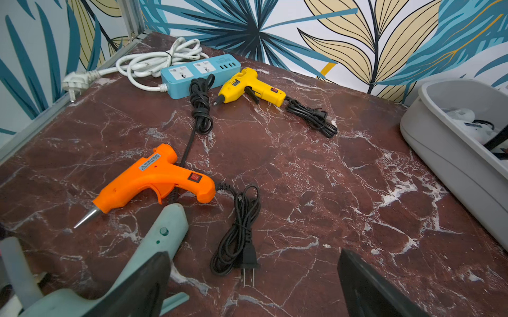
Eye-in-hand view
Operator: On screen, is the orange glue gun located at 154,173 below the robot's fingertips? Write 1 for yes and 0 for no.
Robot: 0.
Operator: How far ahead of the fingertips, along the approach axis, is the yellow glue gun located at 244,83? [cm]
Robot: Approx. 32.2 centimeters.
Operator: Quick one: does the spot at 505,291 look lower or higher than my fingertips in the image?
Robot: In the image, the spot at 505,291 appears lower than the fingertips.
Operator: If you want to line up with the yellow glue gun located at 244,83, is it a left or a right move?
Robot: Should be left.
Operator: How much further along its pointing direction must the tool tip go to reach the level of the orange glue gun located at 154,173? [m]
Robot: Estimated 0.125 meters.
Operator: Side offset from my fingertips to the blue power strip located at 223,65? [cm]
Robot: 6.3 centimeters left to line up with the blue power strip located at 223,65.
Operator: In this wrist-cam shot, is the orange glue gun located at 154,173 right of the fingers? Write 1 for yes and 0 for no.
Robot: 0
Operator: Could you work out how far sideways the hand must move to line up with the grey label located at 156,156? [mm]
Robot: Probably 128 millimeters left.
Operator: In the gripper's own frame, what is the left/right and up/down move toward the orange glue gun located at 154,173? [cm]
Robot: To center the orange glue gun located at 154,173 on the tool axis, the gripper moves 12.2 centimeters left and 2.7 centimeters down.
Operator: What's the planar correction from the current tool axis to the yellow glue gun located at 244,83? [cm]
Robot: To line the gripper up with the yellow glue gun located at 244,83 in its own frame, it should move 1.8 centimeters left and 5.2 centimeters up.
